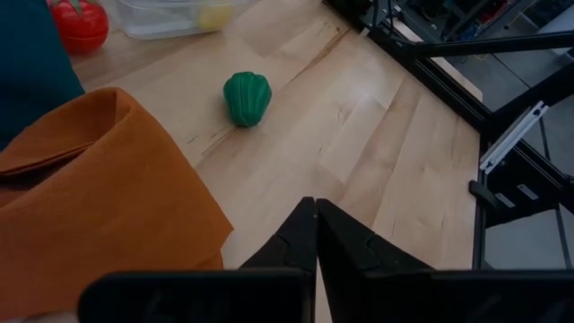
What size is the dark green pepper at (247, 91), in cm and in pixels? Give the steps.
Actual size ~ 5.6 cm
Edge pixels: (247, 72), (247, 126)
Size in pixels = 126 - 72 = 54 px
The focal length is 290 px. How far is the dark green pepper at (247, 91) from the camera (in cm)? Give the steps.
Distance from the camera = focal length * actual size / size in pixels = 290 * 5.6 / 54 = 30.1 cm
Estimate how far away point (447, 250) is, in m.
0.362
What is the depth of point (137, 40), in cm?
30.6
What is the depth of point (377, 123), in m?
0.431
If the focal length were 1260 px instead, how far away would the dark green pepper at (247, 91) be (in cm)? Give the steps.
Distance from the camera = focal length * actual size / size in pixels = 1260 * 5.6 / 54 = 130.7 cm
